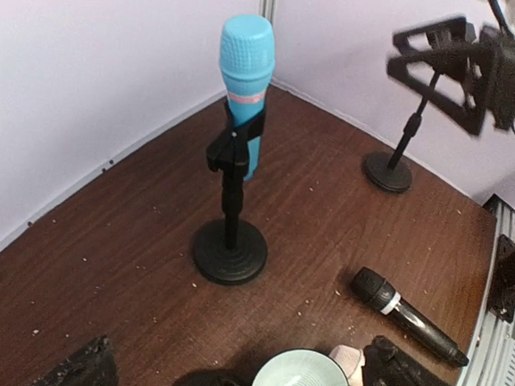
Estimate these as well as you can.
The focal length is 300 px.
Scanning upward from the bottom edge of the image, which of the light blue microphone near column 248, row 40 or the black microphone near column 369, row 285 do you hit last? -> the light blue microphone
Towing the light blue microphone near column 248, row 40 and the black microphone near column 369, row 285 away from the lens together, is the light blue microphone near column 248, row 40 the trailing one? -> yes
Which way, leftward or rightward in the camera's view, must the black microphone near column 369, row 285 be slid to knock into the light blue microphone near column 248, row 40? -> leftward
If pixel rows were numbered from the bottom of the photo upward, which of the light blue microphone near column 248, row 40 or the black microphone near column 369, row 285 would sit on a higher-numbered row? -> the light blue microphone
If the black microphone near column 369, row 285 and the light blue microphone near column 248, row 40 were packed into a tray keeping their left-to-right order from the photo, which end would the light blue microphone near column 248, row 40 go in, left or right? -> left
